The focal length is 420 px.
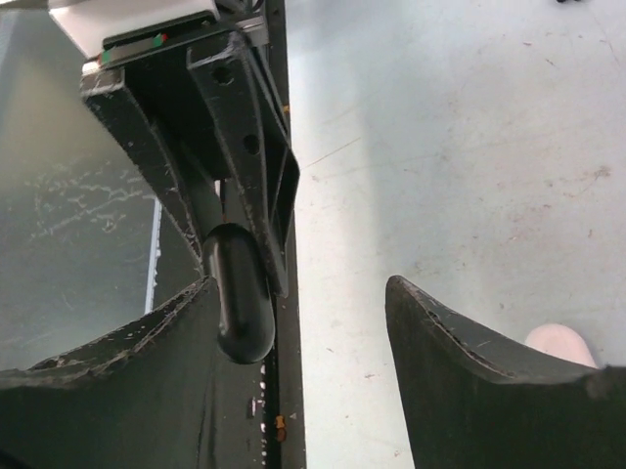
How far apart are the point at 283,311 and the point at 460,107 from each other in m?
0.258

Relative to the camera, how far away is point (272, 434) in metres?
0.350

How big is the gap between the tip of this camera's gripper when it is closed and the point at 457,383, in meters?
0.078

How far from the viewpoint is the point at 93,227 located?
48.6cm

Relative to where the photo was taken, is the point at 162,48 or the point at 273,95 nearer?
the point at 162,48

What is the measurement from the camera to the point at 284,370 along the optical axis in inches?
14.56

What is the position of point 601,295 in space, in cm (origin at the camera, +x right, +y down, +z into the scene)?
(21.4, 4.6, 31.6)

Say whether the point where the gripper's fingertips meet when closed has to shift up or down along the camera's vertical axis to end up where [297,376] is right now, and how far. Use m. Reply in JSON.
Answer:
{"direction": "down", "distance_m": 0.105}

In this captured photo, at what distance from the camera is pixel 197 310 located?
0.116 meters

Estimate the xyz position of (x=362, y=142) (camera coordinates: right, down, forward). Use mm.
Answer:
(49, -93, 426)

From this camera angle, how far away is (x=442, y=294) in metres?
0.349

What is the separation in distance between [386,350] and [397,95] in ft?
0.839

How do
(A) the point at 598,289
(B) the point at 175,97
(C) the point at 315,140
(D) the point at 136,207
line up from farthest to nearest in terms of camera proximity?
1. (D) the point at 136,207
2. (C) the point at 315,140
3. (A) the point at 598,289
4. (B) the point at 175,97

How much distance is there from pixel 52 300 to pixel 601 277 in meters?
0.532

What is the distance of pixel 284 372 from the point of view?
0.369 metres

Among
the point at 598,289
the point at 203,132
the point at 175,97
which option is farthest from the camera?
the point at 598,289

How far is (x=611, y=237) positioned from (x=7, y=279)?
0.626 m

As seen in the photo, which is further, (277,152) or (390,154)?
(390,154)

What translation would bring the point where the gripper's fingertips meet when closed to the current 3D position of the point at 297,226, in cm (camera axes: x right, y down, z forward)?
(-1.1, -2.6, 26.3)

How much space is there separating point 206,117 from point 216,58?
0.155 feet

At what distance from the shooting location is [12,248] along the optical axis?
513mm

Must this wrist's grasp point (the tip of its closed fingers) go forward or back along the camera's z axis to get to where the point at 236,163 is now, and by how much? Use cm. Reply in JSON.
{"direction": "forward", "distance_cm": 3.8}

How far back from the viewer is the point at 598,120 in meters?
0.365

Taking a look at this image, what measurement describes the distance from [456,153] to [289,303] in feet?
0.680

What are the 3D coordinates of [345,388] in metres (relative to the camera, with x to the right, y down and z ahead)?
(0.026, 0.125, 0.343)

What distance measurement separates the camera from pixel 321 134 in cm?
44.4
